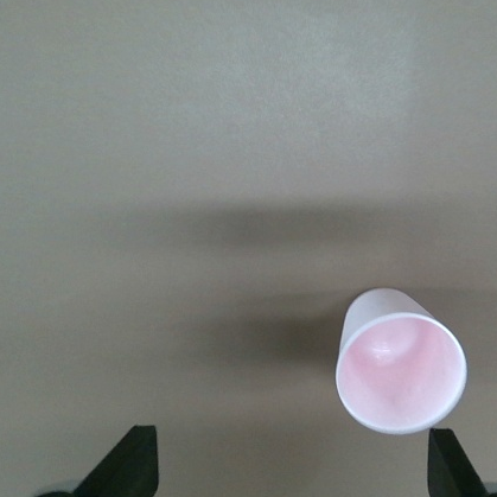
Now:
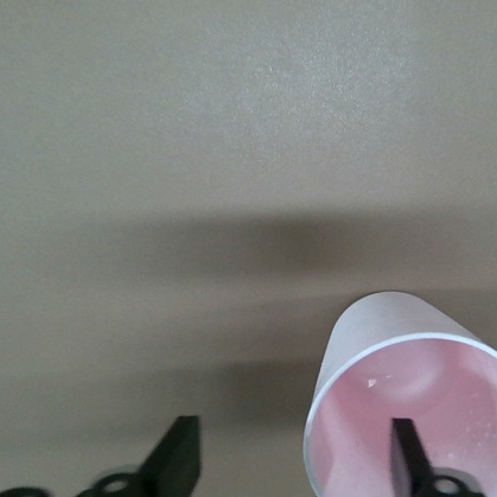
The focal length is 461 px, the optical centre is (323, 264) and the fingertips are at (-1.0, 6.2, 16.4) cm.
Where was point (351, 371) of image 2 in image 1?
[364, 335]
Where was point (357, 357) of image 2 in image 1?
[367, 326]
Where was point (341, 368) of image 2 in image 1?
[356, 332]
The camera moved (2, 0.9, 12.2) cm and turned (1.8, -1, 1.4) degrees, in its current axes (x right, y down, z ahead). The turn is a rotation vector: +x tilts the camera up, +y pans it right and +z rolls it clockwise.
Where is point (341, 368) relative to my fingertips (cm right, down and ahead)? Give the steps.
Same point in image 1: (356, 332)
Lens distortion: small
Corrected for the turn = (356, 332) rotated by (-1.8, 1, -1.4) degrees = (366, 346)
Parallax in x = 366 − 341 = 25 px
Pixels from centre = 366 − 323 = 43 px
Depth = (focal length × move right − pixels from centre × move ahead) / parallax = (461 × 2 − 43 × 12.2) / 25 = (922 − 524.6) / 25 = 397.4 / 25 = 15.9 cm
Right of the camera = (x − centre x) × depth / focal length = (341 − 323) × 15.9 / 461 = 0.6 cm
Down from the camera = (y − centre y) × depth / focal length = (368 − 264) × 15.9 / 461 = 3.6 cm
From the fingertips = (right, down, depth) − fingertips = (0.6, 3.6, 15.9) − (-1.0, 6.2, 16.4) = (1.6, -2.6, -0.5) cm
Between the fingers? no
